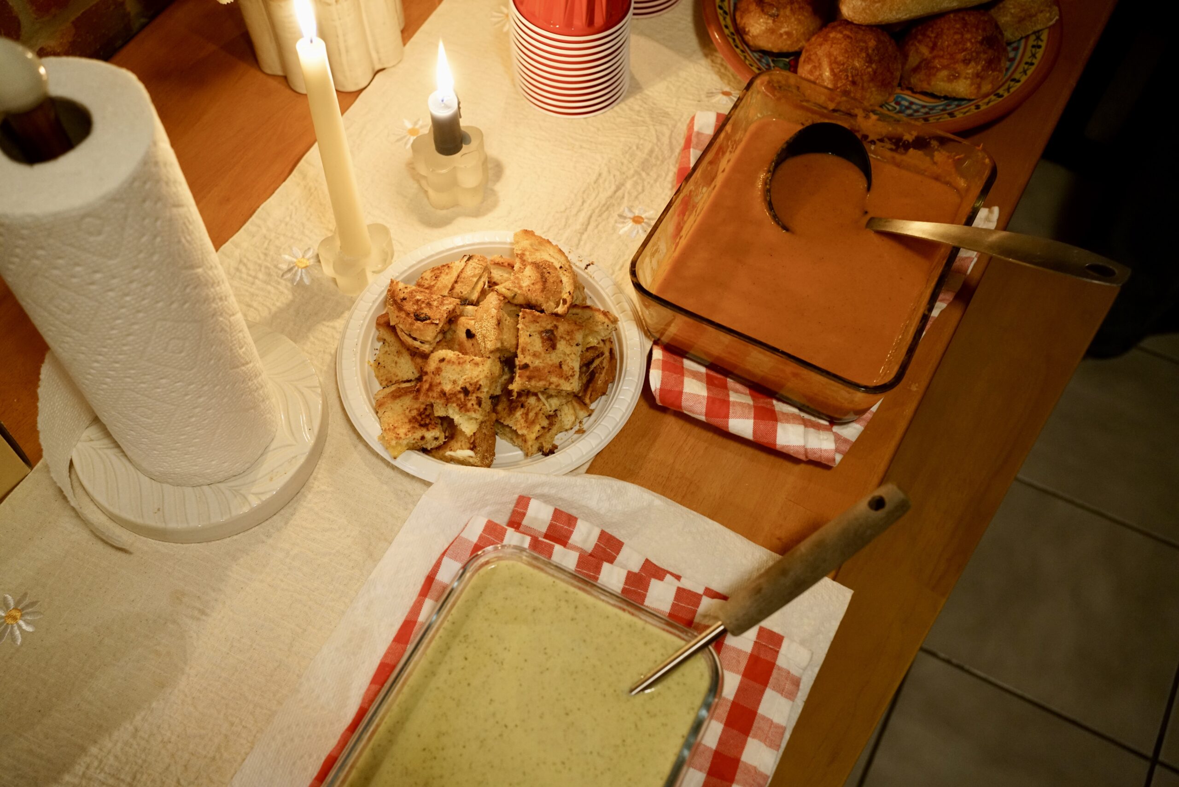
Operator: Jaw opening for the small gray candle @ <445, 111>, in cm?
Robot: Approximately 2.3 centimetres.
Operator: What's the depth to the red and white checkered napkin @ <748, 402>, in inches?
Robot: The red and white checkered napkin @ <748, 402> sits about 31.6 inches away.
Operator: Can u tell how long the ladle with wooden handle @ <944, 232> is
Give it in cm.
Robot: Somewhere around 26.3 centimetres.
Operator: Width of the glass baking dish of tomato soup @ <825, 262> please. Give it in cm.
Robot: Roughly 23.1 centimetres.
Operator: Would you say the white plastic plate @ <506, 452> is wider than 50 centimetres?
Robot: No
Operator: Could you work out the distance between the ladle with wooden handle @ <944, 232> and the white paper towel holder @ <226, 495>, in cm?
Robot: Looks like 55.3 centimetres.
